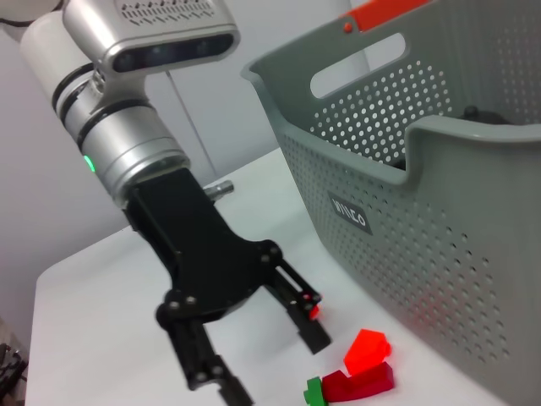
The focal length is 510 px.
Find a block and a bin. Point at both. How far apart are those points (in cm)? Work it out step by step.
Block: pixel (362, 369), depth ≈ 34.3 cm
Bin: pixel (473, 254), depth ≈ 22.7 cm
Difference in the image plane ≈ 9.3 cm
Depth difference = 34.3 - 22.7 = 11.6 cm
Straight-line distance = sqrt(difference in the image plane^2 + depth difference^2) = sqrt(9.3^2 + 11.6^2) = 14.9 cm
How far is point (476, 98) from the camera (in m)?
0.533
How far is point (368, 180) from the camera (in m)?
0.283
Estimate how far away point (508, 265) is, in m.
0.210
